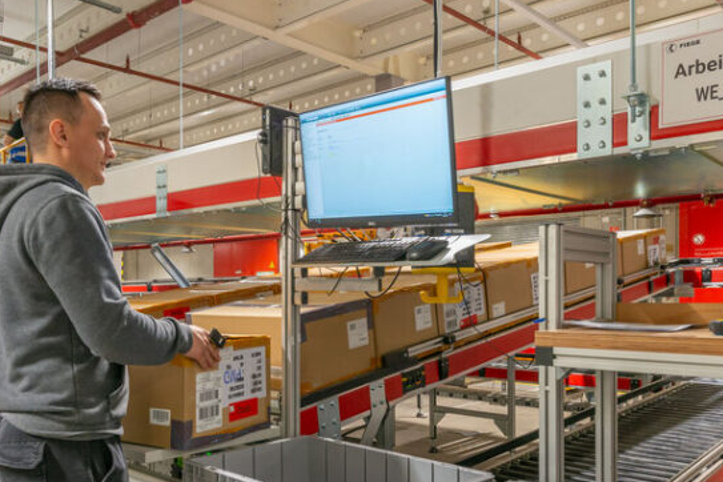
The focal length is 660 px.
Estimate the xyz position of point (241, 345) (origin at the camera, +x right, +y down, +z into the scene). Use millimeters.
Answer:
(-368, 321, 1967)

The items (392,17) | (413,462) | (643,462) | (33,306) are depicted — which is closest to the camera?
(33,306)

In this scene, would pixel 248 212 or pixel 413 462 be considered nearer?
pixel 413 462

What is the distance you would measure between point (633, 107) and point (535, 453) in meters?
1.71

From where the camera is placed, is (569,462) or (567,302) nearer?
(569,462)

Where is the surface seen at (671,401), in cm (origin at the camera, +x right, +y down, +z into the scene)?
(176, 93, 384)

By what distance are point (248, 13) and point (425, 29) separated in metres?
1.75

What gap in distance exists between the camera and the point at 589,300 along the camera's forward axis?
145 inches

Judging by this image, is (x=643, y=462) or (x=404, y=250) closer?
(x=404, y=250)

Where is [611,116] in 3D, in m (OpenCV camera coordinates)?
(0.67, -0.33, 1.88)

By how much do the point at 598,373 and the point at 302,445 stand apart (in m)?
0.90

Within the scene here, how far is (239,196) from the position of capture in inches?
124

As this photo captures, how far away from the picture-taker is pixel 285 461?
196 centimetres

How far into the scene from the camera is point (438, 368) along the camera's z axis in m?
2.83

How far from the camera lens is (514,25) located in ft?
23.4

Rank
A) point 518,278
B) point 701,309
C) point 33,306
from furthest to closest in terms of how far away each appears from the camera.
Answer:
point 518,278
point 701,309
point 33,306

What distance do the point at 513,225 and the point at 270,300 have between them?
4.28 ft

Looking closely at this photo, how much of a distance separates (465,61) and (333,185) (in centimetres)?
583

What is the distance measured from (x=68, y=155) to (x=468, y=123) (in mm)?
1255

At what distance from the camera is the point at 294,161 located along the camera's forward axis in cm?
227

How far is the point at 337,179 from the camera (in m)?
2.20

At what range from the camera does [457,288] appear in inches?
106

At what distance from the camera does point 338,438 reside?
2.20 m
